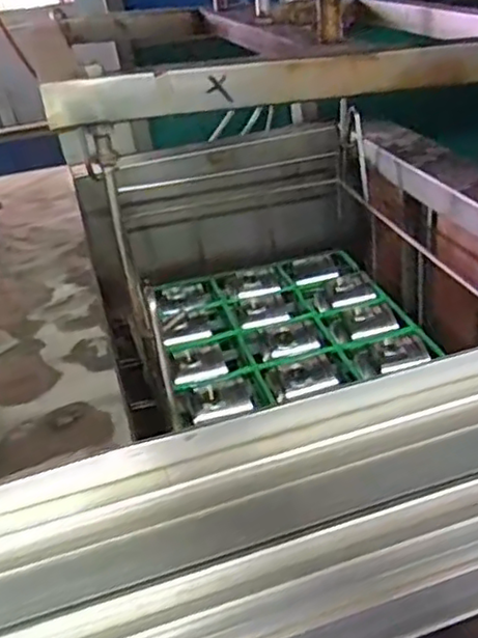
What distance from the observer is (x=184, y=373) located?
1201 millimetres

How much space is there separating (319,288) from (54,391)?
0.75m

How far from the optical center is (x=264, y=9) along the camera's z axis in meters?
0.91

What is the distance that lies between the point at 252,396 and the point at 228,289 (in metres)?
0.40

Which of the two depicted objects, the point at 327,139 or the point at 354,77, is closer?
the point at 354,77

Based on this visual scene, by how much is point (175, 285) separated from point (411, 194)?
51.0cm

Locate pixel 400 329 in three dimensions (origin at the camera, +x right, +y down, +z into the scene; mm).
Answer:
(303, 19, 1241)

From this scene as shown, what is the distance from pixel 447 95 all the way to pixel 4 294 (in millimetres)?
838

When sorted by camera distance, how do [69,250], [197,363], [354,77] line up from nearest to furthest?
[354,77], [69,250], [197,363]

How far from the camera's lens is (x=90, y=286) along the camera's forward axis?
3.304 ft

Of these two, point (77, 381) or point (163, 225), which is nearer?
point (77, 381)

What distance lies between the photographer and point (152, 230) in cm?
156.2

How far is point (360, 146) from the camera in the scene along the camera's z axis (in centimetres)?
134.8

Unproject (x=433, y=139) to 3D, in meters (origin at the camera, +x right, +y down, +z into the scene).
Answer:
(0.382, -0.351, 1.305)

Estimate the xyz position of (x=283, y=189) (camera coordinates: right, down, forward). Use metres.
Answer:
(0.104, -0.298, 1.554)

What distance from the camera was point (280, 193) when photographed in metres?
1.56

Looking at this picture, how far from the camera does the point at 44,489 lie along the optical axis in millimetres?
286

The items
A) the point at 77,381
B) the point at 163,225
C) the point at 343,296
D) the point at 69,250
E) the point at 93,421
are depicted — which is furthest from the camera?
the point at 163,225

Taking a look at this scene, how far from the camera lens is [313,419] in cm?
30.9

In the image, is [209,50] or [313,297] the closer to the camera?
[209,50]

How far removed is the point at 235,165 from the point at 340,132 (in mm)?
269

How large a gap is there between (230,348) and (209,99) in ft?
2.47

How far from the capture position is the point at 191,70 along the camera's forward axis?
60.8 centimetres
